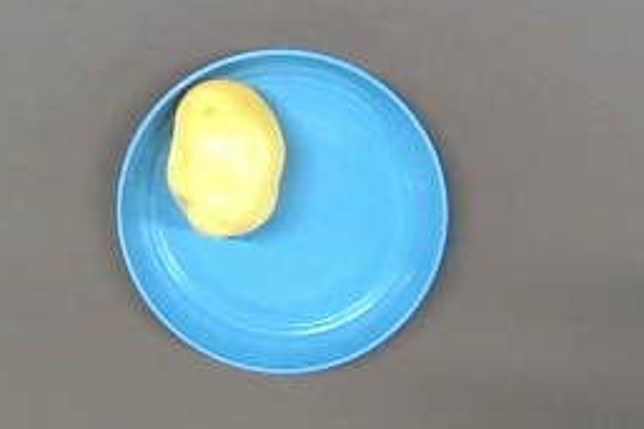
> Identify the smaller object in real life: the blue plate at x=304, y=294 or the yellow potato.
yellow potato
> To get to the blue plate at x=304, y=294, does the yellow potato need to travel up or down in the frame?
down
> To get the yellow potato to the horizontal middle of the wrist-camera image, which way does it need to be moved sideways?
right
